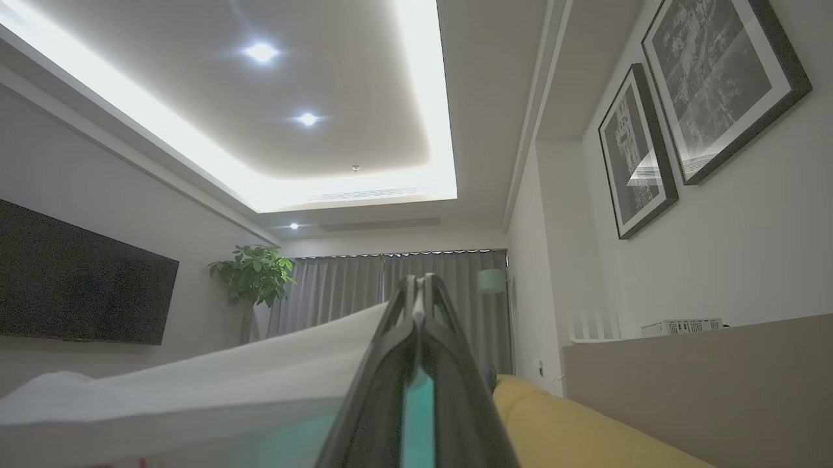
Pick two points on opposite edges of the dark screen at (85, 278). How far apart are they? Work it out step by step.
Actual size ~ 73.6 cm
Edges: (80, 341), (89, 231)
Size in the image = sqrt((89 - 80)**2 + (341 - 231)**2) = 110 px
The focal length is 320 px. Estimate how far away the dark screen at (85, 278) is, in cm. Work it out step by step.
Distance = focal length * actual size / size in the image = 320 * 73.6 / 110 = 214.1 cm
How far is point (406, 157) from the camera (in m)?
2.833
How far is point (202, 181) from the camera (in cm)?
300.6
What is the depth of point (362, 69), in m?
1.968
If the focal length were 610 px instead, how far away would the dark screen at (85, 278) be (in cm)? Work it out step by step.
Distance = focal length * actual size / size in the image = 610 * 73.6 / 110 = 408.1 cm
